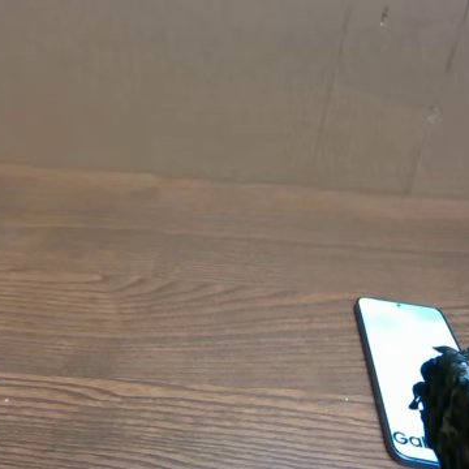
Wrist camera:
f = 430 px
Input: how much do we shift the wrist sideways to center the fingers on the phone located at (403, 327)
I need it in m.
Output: 0.177m right
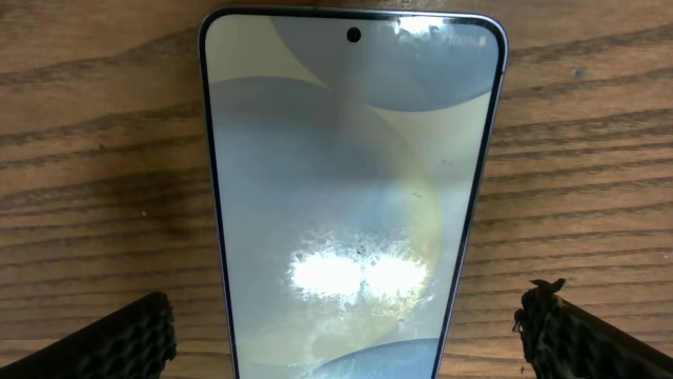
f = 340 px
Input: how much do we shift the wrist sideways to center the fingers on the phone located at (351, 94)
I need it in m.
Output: 0.005m right
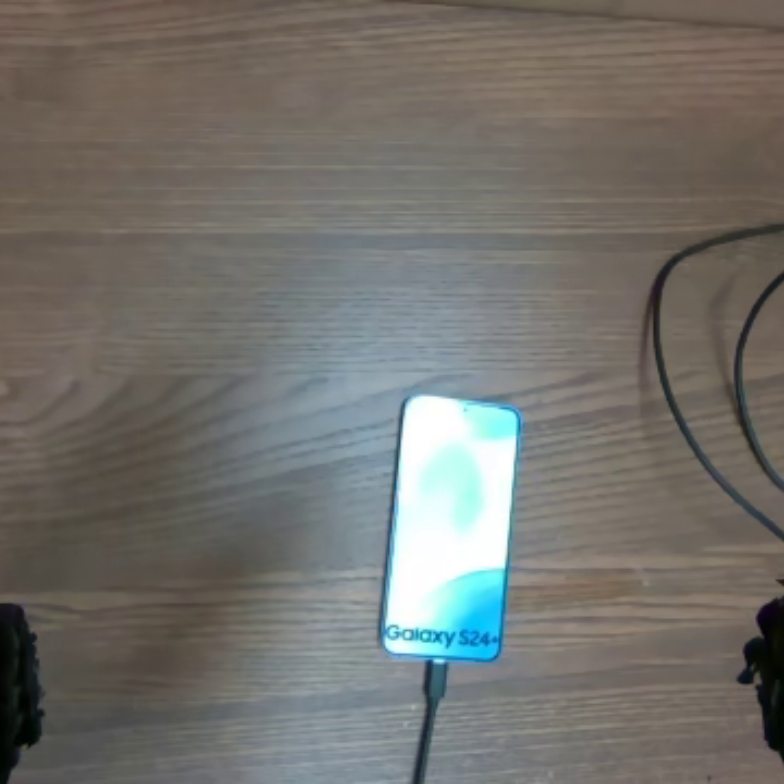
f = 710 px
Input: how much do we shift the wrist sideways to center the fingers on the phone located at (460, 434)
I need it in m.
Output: 0.051m right
